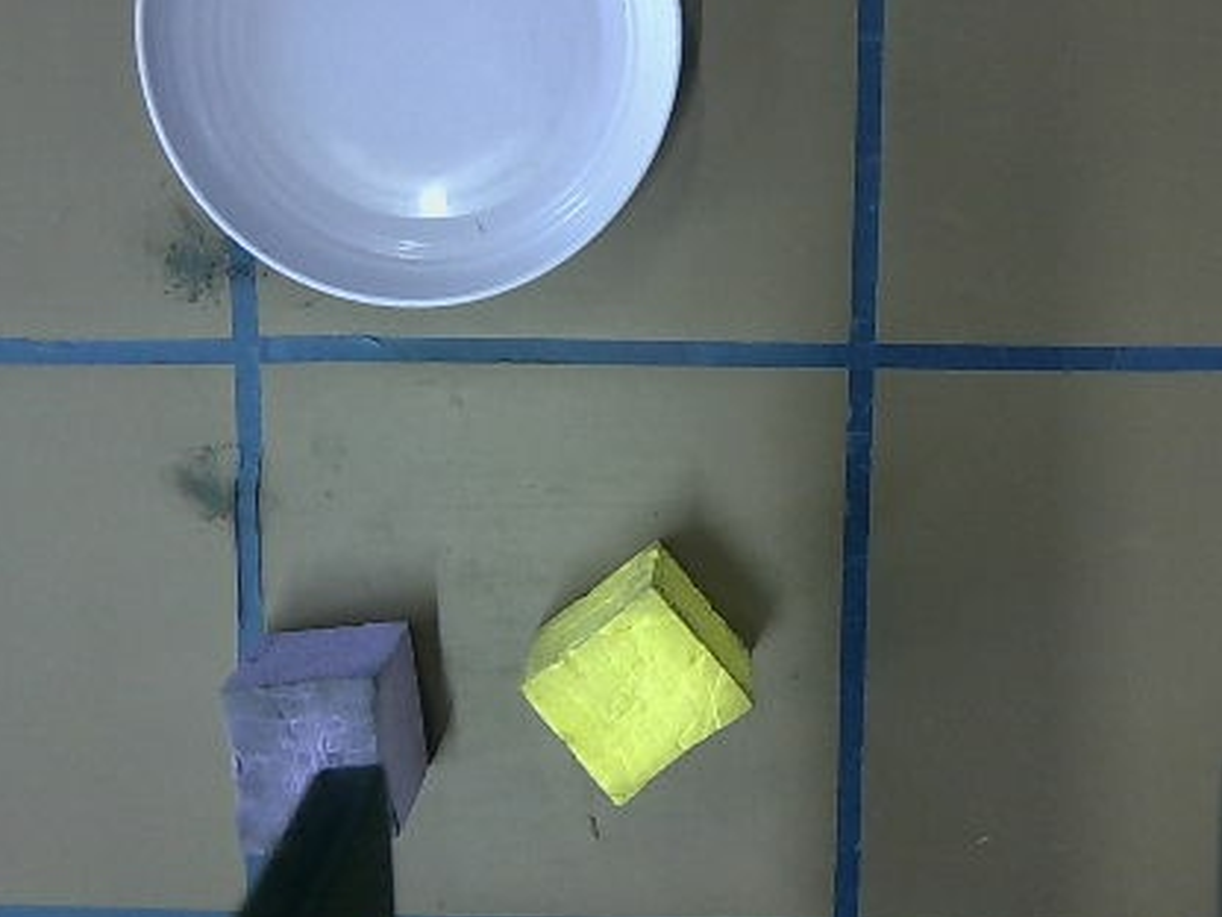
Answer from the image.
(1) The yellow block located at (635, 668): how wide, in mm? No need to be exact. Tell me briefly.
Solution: The true width of the yellow block located at (635, 668) is 74 mm.
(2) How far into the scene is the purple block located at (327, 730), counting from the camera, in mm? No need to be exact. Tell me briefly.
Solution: The purple block located at (327, 730) is at a depth of 489 mm.
